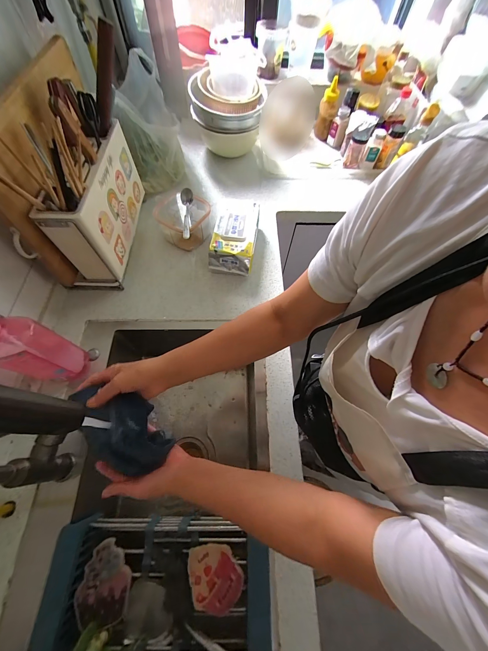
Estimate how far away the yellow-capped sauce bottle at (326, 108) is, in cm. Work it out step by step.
Edges: (336, 75), (320, 141)
True size ≈ 26.1 cm
Apparent size = √((336 - 320)² + (141 - 75)²) = 68 px
Focal length ≈ 250 px
Depth = focal length · true size / apparent size = 250 · 26.1 / 68 = 96.0 cm
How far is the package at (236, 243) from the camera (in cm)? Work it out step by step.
Edges: (240, 200), (227, 273)
True size ≈ 21.5 cm
Apparent size = √((240 - 227)² + (273 - 200)²) = 74 px
Depth = focal length · true size / apparent size = 250 · 21.5 / 74 = 72.6 cm
